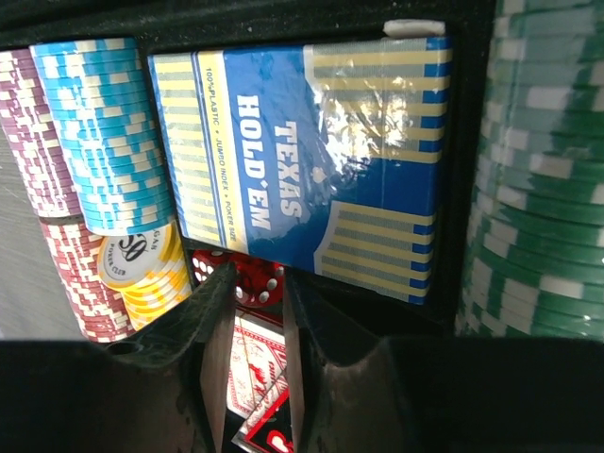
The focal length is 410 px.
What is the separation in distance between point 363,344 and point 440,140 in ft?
0.152

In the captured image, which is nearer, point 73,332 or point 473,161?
point 473,161

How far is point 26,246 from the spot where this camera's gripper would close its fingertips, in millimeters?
287

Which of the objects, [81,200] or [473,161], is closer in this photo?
[473,161]

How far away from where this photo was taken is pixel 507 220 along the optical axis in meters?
0.075

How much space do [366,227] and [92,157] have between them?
0.095m

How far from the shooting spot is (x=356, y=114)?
9.7 cm

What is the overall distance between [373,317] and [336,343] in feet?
0.168

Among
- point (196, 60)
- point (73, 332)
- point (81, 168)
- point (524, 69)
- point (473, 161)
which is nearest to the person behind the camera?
point (524, 69)

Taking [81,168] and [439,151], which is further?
[81,168]

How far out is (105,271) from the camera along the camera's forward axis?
0.547 feet

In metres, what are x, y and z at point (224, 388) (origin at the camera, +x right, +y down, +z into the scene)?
(-0.026, 0.053, 0.132)

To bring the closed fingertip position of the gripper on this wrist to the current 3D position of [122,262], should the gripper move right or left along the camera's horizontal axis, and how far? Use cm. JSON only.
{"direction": "left", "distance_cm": 5.9}

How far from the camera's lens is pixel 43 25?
0.415 ft

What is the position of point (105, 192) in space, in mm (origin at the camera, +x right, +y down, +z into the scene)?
(-70, -12, 139)

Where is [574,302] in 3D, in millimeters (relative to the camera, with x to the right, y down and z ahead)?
(45, 13, 71)

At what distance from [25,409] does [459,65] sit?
8.9 centimetres

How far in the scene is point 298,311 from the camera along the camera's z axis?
10.2 cm

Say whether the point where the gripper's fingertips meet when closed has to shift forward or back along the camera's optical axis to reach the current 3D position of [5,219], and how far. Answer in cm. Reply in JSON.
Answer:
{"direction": "forward", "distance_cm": 18.4}

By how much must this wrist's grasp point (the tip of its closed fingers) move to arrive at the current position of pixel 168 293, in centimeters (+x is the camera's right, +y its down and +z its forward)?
(-3.9, 1.1, 1.7)

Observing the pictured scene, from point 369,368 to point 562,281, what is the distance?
0.046 meters

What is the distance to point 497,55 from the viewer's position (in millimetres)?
70

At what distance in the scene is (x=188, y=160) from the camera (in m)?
0.134

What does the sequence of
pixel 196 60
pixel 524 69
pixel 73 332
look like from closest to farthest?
pixel 524 69 → pixel 196 60 → pixel 73 332

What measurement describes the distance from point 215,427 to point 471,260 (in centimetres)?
7.8

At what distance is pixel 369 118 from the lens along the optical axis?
3.77 inches

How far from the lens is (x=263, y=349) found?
0.161m
